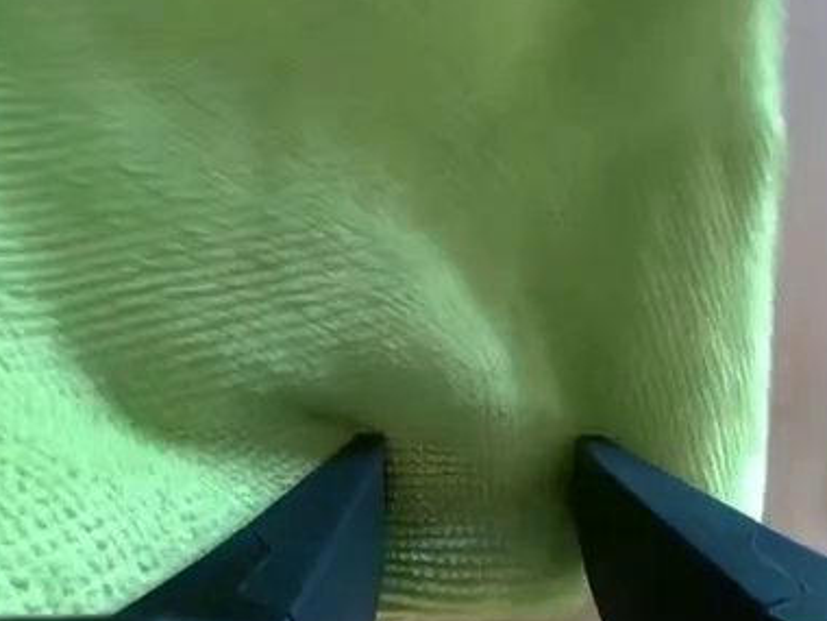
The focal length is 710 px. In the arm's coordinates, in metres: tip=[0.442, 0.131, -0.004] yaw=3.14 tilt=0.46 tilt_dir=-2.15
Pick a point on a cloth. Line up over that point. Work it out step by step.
Cloth: at (471, 476)
Spot straight below the gripper: (485, 466)
Gap right in the image ≈ -0.004 m
Gap up in the image ≈ 0.000 m
Image right, in the arm's axes = (cos(yaw), sin(yaw)) = (cos(3.14), sin(3.14)) = (-1.000, 0.002)
Image up, in the arm's axes = (-sin(yaw), cos(yaw)) = (-0.002, -1.000)
Move = gap right × image right + gap up × image up = -0.004 × (-1.000, 0.002) + 0.000 × (-0.002, -1.000) = (0.004, 0.000) m
Goal = tip + move = (0.442, 0.131) + (0.004, 0.000) = (0.446, 0.131) m
Distance to move = √(0.004² + 0.000²) = 0.004 m
Lined up already (within 0.02 m)? 0.004 < 0.02, so yes
